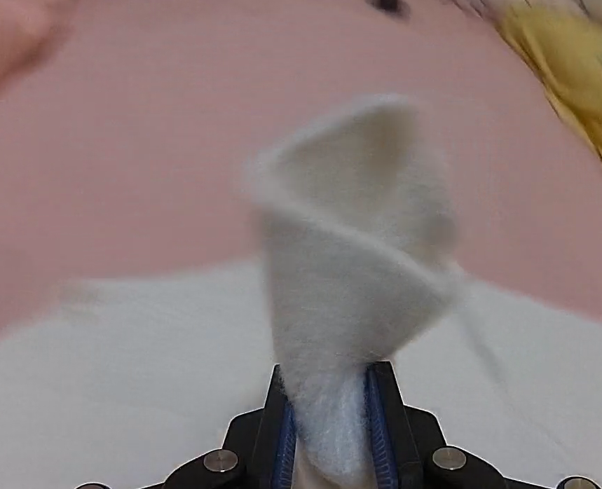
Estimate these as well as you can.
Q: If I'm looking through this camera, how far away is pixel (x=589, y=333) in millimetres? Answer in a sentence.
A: Measured from the camera, pixel (x=589, y=333) is 299 millimeters away.
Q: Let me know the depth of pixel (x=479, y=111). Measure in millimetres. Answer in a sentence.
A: The distance between the camera and pixel (x=479, y=111) comes out to 529 millimeters.
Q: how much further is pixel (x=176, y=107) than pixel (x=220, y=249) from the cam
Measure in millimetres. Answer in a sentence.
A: Along the optical axis, pixel (x=176, y=107) is offset behind pixel (x=220, y=249) by 114 millimeters.
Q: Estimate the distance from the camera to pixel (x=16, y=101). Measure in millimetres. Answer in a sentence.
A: In this image, the depth of pixel (x=16, y=101) is roughly 412 millimeters.
